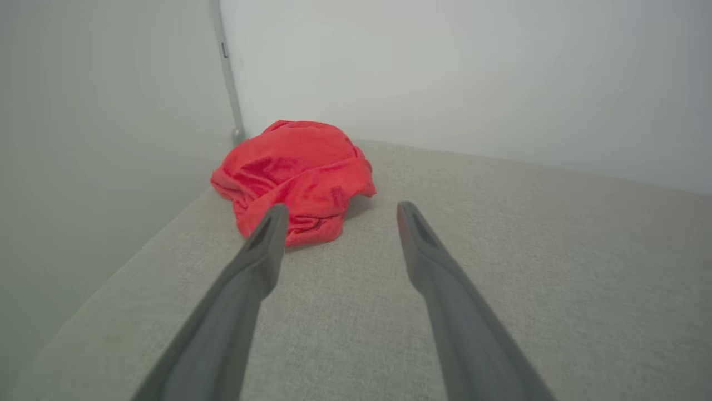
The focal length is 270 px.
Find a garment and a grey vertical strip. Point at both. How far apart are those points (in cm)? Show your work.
Garment: pixel (295, 172), depth ≈ 30.1 cm
Grey vertical strip: pixel (228, 72), depth ≈ 70.6 cm
Difference across the image ≈ 39.6 cm
Depth difference = 70.6 - 30.1 = 40.5 cm
Total distance = √(difference across the image² + depth difference²) = √(39.6² + 40.5²) = 56.6 cm
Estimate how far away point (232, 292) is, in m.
0.068
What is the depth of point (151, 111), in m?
0.523
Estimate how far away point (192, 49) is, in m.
0.585
